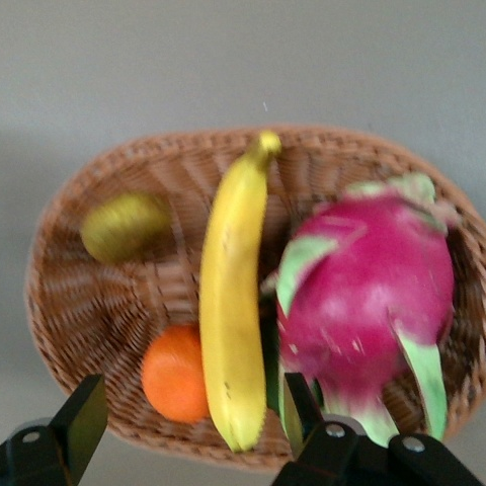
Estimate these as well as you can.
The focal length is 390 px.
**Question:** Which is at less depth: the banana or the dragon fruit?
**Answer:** The dragon fruit

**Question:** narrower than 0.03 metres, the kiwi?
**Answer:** No

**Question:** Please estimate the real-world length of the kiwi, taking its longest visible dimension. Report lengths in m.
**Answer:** 0.070 metres

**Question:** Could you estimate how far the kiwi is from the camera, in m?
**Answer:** 0.290 metres

